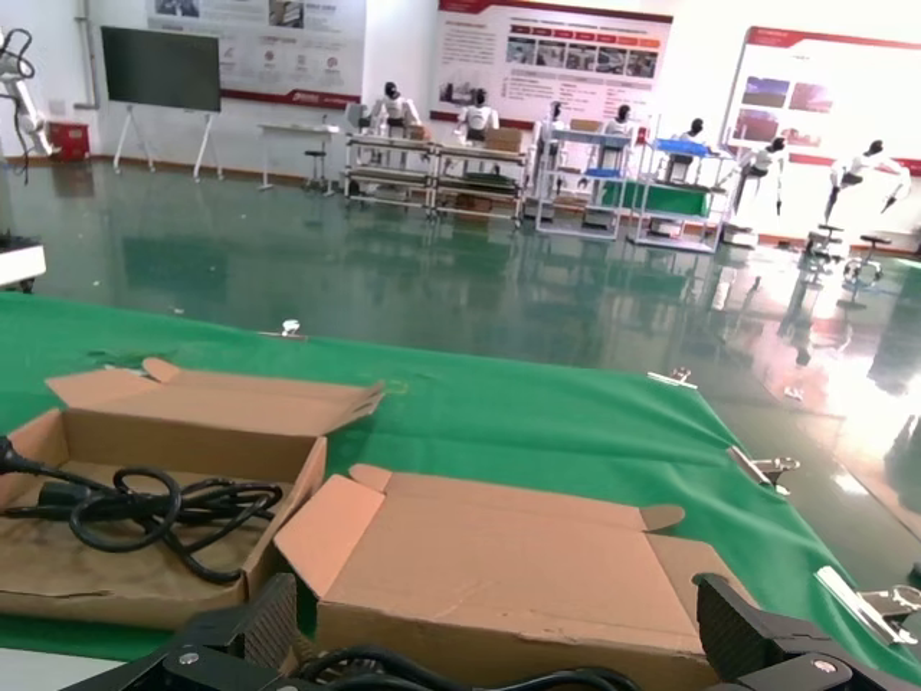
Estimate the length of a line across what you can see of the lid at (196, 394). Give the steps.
Real size ≈ 30.7 cm
Edges: (58, 378), (370, 414)
Size in pixels = √((370 - 58)² + (414 - 378)²) = 314 px
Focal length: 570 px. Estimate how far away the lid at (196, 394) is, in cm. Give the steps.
Depth = focal length · real size / size in pixels = 570 · 30.7 / 314 = 55.7 cm
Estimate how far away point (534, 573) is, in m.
0.387
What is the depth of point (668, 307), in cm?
396.9
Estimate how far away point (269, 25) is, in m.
5.559
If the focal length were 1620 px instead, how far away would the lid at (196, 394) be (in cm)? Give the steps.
Depth = focal length · real size / size in pixels = 1620 · 30.7 / 314 = 158.4 cm
